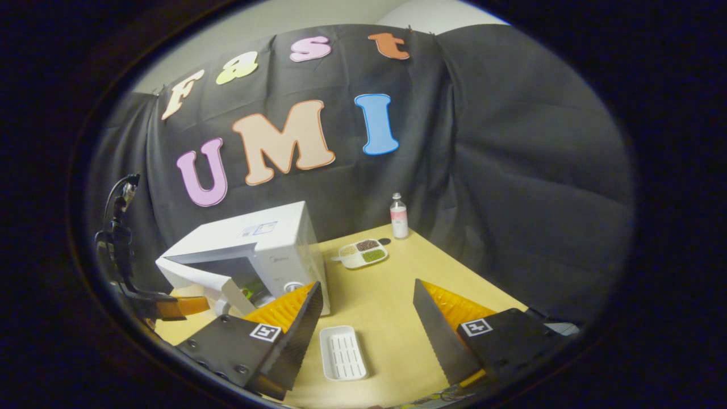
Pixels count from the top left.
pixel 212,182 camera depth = 548 millimetres
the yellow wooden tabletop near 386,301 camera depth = 386 millimetres
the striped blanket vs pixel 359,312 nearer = Not in frame
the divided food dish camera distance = 596 millimetres
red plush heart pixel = Red plush heart not found
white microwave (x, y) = 267,244
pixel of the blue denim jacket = Not visible
